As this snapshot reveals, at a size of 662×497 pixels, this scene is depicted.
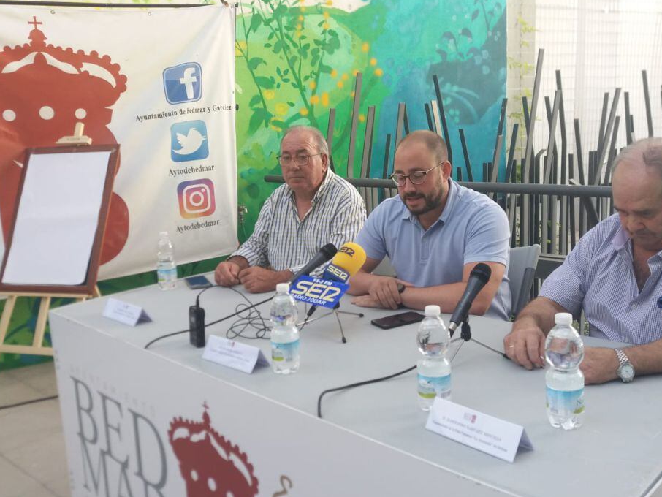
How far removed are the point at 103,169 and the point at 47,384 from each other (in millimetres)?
1111

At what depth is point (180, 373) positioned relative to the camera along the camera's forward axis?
164 cm

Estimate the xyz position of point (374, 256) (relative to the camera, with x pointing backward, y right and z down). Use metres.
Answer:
(-2.42, 0.15, 0.03)

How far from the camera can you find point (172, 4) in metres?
3.77

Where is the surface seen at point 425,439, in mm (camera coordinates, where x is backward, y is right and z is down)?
(-1178, 161, 325)

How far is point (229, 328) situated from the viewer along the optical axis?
1899 mm

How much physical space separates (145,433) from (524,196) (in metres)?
2.67

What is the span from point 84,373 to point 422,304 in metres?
1.00

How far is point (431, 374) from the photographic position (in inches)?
50.3

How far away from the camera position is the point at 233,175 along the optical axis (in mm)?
4098

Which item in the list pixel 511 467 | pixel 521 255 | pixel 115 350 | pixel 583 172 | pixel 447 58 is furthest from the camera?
pixel 447 58

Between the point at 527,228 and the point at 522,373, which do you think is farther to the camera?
the point at 527,228

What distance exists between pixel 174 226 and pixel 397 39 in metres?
2.13

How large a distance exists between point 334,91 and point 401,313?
9.48 ft

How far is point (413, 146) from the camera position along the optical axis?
7.03ft

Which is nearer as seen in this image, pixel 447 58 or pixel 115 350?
pixel 115 350

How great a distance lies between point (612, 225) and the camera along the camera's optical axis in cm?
175

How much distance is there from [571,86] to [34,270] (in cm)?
451

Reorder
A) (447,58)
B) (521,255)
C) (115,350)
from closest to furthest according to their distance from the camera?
(115,350) → (521,255) → (447,58)

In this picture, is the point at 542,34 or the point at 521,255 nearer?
the point at 521,255

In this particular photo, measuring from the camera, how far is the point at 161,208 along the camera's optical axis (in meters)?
3.83

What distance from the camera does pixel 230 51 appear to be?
395 centimetres

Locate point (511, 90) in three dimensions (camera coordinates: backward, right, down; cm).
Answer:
(-576, 151, -132)
